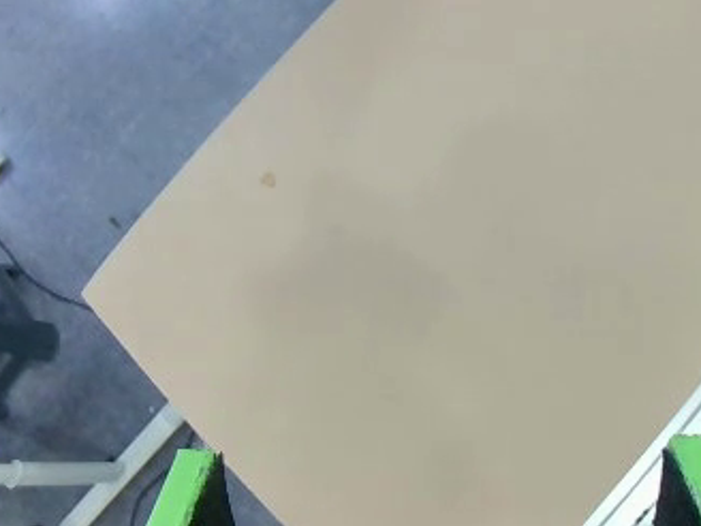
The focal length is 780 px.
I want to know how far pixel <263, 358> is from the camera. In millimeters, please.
It's 832mm away.
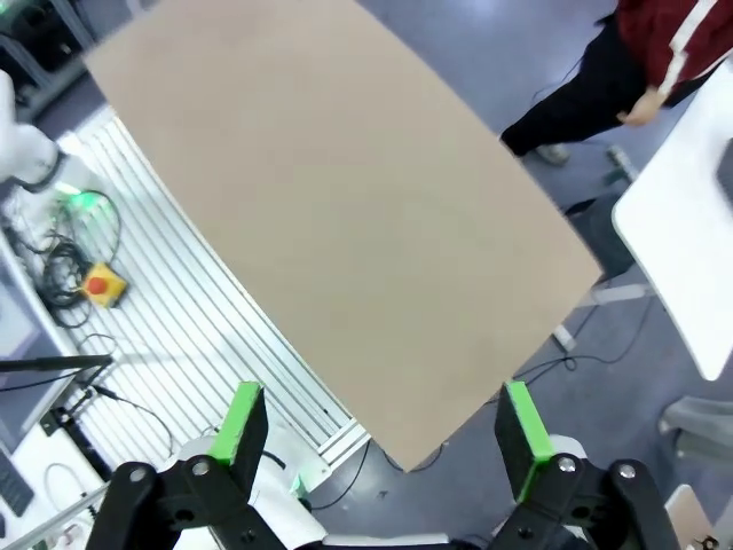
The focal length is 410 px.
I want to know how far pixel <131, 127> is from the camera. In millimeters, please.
It's 736mm away.
